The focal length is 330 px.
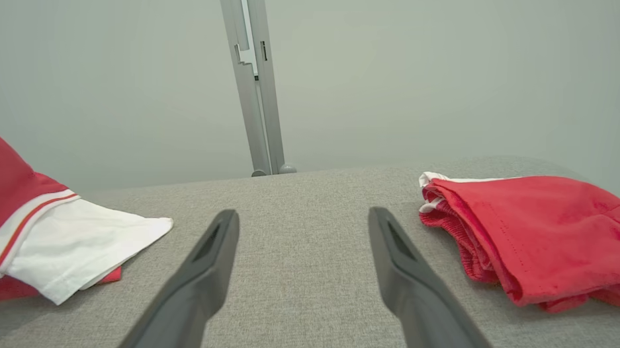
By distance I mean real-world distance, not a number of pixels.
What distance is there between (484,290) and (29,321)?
0.34m

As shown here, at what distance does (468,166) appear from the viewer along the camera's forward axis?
430mm

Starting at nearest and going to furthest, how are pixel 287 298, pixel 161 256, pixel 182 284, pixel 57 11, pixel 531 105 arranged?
pixel 182 284 → pixel 287 298 → pixel 161 256 → pixel 57 11 → pixel 531 105

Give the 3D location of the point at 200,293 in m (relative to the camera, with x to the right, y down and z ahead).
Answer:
(-0.026, 0.029, 0.076)

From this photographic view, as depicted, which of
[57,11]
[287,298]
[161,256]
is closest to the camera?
[287,298]

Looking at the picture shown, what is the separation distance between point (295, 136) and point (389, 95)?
21.1 centimetres

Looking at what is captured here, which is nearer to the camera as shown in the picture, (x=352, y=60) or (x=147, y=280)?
(x=147, y=280)

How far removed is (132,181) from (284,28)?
0.49 meters

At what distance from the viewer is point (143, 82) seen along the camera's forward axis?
647mm

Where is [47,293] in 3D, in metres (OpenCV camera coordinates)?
(-0.198, 0.090, 0.225)

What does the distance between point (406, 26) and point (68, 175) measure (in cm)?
80.9

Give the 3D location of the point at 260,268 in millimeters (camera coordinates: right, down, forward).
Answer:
(-41, 78, 263)

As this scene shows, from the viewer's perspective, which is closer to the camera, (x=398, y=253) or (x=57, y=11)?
(x=398, y=253)

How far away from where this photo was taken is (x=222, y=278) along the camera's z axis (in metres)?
0.09

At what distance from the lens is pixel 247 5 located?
60.5 cm

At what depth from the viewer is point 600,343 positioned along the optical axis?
19.6 cm

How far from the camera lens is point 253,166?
2.434 ft

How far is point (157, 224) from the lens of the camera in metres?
0.32

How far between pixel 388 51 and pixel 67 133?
70.1cm

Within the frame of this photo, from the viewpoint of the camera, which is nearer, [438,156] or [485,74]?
[485,74]

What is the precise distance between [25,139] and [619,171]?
1359mm

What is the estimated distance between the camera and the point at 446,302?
70 millimetres

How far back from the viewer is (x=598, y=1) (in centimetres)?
60.5
